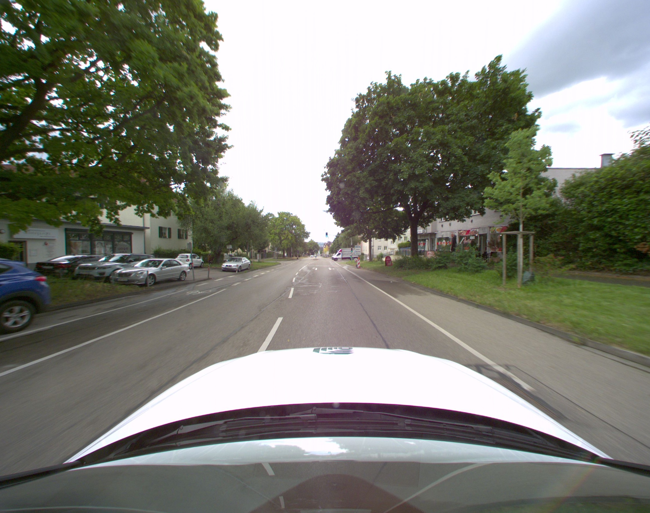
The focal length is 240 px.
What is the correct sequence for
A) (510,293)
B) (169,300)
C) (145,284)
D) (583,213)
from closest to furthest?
(510,293) < (169,300) < (583,213) < (145,284)

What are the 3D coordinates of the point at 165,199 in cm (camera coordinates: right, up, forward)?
(-1056, 352, 1568)

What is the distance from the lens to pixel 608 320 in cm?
433

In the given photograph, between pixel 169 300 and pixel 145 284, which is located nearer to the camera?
pixel 169 300

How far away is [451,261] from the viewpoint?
48.5ft

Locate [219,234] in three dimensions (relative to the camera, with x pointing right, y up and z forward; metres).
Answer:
(-12.60, 2.35, 27.70)

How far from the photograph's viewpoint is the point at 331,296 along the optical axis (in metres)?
9.50

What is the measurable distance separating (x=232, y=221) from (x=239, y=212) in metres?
1.34

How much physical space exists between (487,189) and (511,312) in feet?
14.1

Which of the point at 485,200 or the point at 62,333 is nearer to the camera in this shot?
the point at 62,333

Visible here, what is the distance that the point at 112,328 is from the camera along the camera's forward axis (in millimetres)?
5333

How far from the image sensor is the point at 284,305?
7.75 metres

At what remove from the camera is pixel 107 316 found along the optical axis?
6.66 metres

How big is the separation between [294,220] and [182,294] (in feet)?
205

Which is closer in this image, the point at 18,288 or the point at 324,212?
the point at 18,288

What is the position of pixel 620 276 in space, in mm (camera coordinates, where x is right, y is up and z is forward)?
(10691, -798, 8949)

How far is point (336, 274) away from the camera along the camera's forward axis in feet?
69.0

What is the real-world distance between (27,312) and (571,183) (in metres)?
19.1

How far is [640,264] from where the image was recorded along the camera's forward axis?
8.97 m

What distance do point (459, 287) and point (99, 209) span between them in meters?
14.7

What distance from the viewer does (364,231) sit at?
37.9 metres

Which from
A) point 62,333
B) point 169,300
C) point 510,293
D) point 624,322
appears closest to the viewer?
point 624,322

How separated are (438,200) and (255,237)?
22.3m
